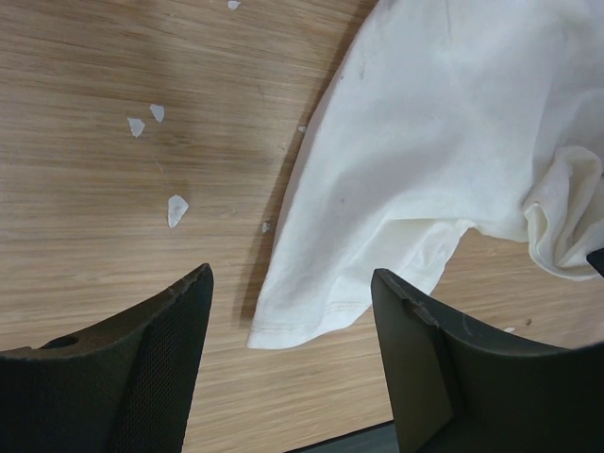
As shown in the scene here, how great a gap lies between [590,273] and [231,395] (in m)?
0.239

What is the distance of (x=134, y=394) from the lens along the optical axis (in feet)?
0.250

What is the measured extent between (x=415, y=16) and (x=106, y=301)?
0.195m

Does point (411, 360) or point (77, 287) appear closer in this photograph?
point (411, 360)

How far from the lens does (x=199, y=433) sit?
0.830 feet

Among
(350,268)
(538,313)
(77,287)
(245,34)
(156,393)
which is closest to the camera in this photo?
(156,393)

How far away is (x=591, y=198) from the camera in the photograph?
0.720 ft

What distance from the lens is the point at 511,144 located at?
198mm

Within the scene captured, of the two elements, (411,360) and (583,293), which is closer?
(411,360)

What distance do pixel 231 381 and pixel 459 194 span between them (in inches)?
7.14

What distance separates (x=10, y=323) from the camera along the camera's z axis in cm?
16.6

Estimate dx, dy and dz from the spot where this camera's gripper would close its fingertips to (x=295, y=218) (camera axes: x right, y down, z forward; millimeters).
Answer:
(0, -23, 36)

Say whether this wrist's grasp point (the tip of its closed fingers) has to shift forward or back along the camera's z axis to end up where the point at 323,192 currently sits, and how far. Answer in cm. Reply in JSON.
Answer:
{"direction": "forward", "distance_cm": 3.7}

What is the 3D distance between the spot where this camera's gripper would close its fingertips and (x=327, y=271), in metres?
0.059

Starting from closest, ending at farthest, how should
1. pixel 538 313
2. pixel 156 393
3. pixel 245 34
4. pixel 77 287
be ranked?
1. pixel 156 393
2. pixel 245 34
3. pixel 77 287
4. pixel 538 313

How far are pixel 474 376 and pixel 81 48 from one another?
0.513 feet

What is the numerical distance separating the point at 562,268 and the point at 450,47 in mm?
153

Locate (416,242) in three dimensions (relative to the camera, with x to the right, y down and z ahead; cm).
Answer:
(6.7, 0.8, 21.9)

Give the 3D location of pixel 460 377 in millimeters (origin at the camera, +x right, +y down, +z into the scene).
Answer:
(30, 29, 71)

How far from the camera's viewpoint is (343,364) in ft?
0.923

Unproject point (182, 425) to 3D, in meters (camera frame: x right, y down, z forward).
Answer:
(-0.035, 0.058, 0.108)

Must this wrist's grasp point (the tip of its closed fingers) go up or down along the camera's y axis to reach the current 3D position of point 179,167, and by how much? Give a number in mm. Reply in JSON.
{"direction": "up", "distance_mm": 45}

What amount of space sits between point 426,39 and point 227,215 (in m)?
0.125

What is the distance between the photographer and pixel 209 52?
148mm

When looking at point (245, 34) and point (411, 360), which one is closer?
point (411, 360)

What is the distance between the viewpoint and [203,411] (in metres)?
0.244

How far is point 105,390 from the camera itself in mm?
65
